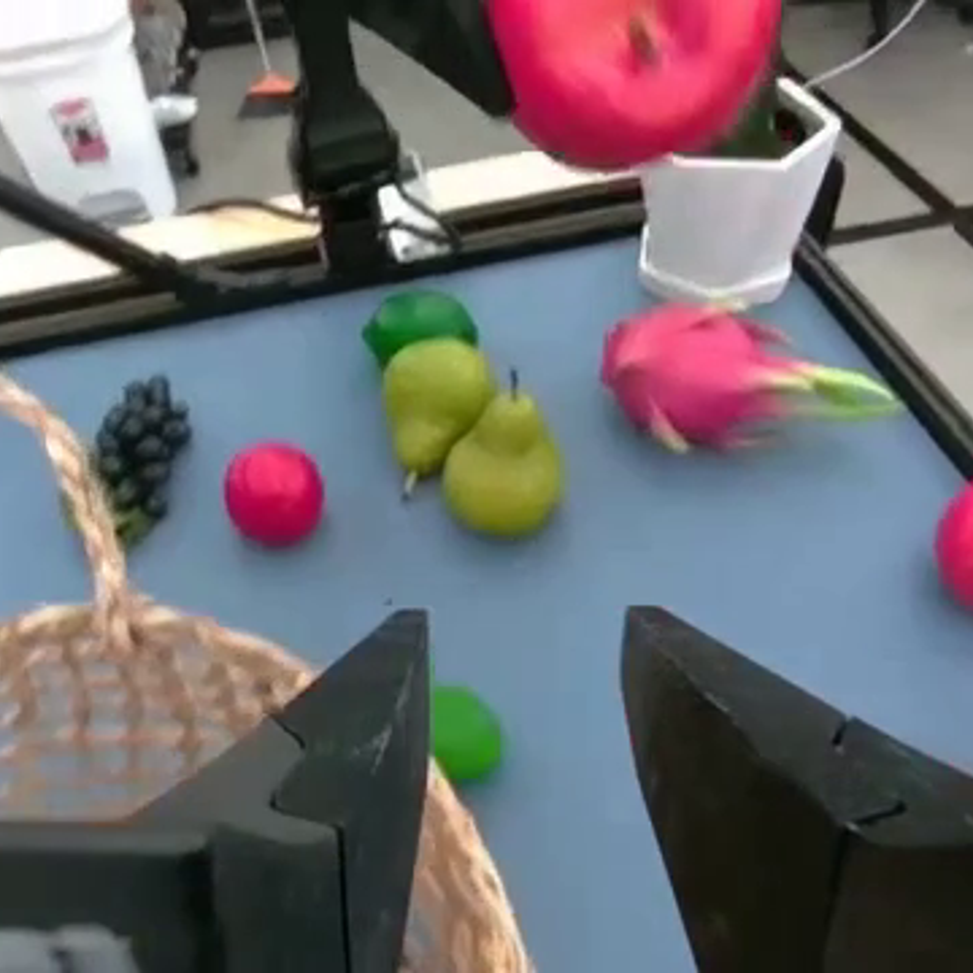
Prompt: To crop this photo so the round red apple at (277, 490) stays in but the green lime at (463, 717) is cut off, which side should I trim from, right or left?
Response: Right

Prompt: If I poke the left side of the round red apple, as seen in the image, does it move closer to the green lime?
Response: Yes

